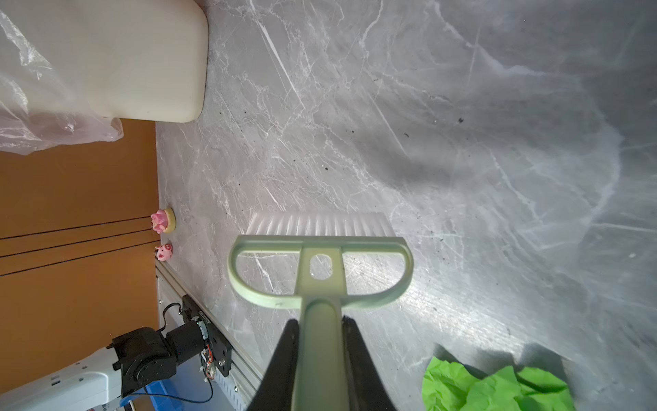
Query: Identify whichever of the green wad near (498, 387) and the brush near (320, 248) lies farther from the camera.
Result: the green wad
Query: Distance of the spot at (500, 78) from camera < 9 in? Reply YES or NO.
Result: YES
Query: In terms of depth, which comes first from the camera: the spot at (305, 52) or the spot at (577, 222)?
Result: the spot at (577, 222)
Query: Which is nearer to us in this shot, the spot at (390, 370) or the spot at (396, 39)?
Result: the spot at (396, 39)
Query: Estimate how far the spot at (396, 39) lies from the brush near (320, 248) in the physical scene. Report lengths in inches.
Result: approx. 6.9 in
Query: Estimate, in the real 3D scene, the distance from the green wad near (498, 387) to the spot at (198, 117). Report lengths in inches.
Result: approx. 19.8 in
